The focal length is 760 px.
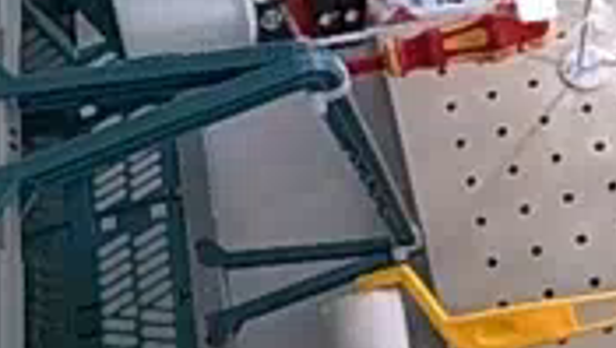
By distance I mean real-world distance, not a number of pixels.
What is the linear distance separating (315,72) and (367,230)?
1.100 feet

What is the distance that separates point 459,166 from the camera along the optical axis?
19.94 inches

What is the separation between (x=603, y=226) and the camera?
46.1 cm

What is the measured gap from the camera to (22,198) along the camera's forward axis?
26.2 cm

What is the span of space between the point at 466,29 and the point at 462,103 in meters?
0.089

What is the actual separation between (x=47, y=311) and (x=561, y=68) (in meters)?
0.362

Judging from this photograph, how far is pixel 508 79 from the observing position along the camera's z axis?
52.0 centimetres

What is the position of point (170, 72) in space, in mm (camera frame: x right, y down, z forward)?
(-44, -33, 259)

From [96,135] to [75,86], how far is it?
0.107 feet

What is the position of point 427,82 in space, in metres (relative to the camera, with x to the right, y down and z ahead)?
(0.086, -0.065, 0.539)

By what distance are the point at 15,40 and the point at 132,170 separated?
7.67 inches

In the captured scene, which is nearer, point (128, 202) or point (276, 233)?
point (128, 202)

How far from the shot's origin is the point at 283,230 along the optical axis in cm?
57.3

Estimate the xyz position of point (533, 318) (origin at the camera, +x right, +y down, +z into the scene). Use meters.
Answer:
(0.112, 0.072, 0.367)

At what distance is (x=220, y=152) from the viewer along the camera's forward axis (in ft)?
2.006

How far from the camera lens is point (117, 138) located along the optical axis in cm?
24.4

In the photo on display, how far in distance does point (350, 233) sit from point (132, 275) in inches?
6.67

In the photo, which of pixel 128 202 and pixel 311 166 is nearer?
pixel 128 202

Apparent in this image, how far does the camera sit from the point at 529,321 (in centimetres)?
36.7

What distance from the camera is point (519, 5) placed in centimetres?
36.5
